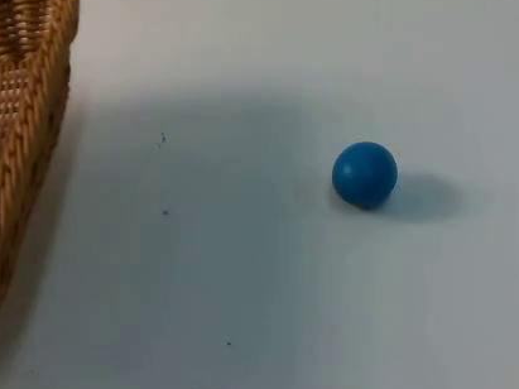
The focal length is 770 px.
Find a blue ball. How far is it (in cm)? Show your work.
Pixel: (365, 173)
Edges: (364, 142), (364, 210)
Size in pixels = 210 - 142 = 68 px
Real size ≈ 4.4 cm
Distance from the camera = focal length * real size / size in pixels = 770 * 4.4 / 68 = 49.8 cm
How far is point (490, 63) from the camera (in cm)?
59.6
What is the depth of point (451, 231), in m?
0.494
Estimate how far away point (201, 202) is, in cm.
52.8
